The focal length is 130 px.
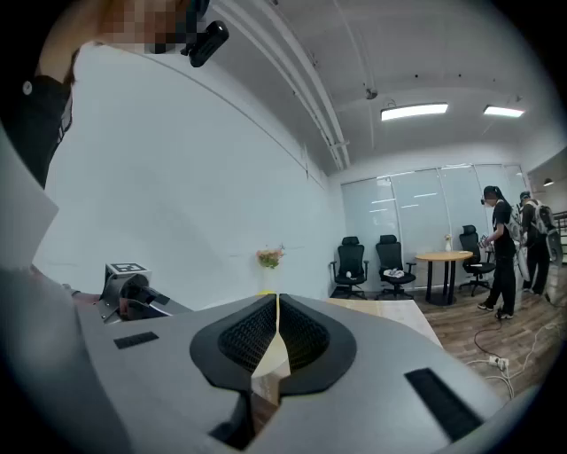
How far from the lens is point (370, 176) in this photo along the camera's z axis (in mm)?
2518

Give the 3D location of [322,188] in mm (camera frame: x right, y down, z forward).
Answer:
(832, -793, 2568)

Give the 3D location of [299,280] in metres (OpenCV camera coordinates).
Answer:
(0.190, 0.548, 1.326)

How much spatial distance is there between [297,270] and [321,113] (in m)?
1.964

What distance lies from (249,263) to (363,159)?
3314mm

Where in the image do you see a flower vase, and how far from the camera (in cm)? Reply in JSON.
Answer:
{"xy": [268, 260], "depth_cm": 85.2}

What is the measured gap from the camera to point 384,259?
2.063 metres

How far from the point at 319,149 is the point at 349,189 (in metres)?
1.178

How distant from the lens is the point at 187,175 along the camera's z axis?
1.790 ft

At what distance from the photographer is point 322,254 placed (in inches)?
79.30

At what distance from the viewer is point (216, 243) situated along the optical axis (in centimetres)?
65.1

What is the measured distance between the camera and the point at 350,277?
2137 millimetres

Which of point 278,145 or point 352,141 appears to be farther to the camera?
point 352,141

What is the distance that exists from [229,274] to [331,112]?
6.988 feet

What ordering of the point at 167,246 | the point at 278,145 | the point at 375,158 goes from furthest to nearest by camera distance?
the point at 375,158 > the point at 278,145 > the point at 167,246

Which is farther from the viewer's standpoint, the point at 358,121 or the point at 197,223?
the point at 358,121

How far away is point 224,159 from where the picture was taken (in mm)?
738

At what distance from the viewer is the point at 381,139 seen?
2.313m
